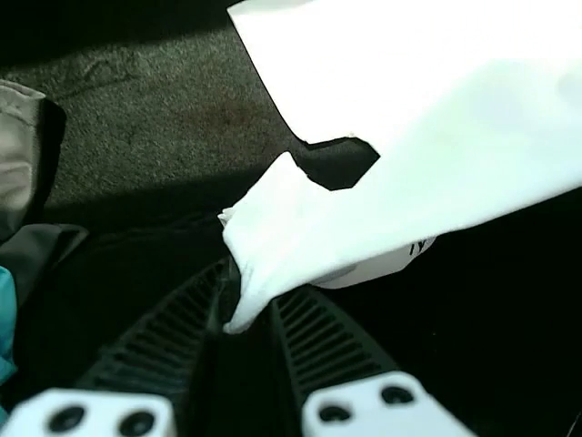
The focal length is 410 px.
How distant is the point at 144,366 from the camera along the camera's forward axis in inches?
3.40

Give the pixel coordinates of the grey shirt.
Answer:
(22,155)

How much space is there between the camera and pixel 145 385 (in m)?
0.081

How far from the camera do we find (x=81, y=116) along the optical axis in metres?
0.261

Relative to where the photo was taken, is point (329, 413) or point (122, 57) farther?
point (122, 57)

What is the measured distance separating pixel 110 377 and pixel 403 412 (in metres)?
0.056

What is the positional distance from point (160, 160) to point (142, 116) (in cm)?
2.9

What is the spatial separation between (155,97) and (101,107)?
35 millimetres

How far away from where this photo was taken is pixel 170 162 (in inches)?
10.23

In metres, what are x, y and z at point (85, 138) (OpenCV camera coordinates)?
(-0.122, -0.046, 0.261)

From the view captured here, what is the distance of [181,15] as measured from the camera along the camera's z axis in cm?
25.4

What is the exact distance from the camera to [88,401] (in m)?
0.073

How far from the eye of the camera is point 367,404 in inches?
2.95

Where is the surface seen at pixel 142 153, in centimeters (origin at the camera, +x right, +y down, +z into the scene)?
(-8.7, -3.7, 26.0)

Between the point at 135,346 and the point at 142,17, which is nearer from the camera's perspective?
the point at 135,346

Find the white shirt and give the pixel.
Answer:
(381, 163)

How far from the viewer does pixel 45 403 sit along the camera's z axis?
7.2cm

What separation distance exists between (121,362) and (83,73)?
0.229 metres
